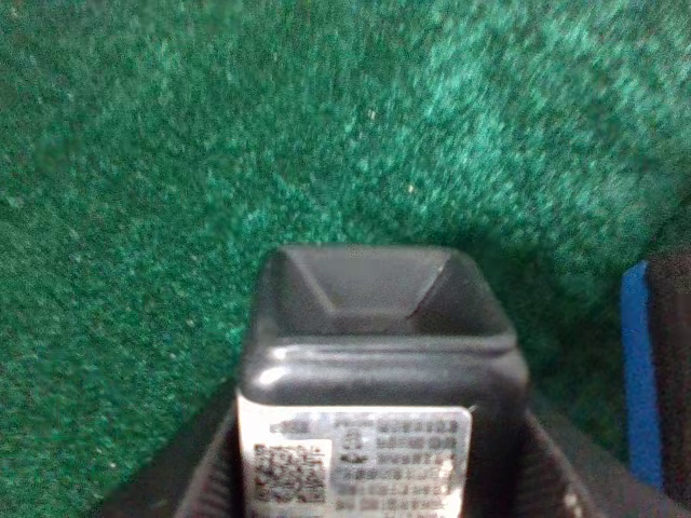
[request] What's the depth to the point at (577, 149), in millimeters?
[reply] 177 mm or so.
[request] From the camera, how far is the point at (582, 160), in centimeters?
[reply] Roughly 17.6 cm from the viewpoint.
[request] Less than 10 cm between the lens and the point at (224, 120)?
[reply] No.
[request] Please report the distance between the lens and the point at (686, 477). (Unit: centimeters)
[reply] That's 13.9 cm.
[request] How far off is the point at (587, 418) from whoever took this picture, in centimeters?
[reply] 16.3 cm, roughly.
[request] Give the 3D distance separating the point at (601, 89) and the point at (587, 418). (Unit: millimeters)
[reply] Somewhere around 88 mm.
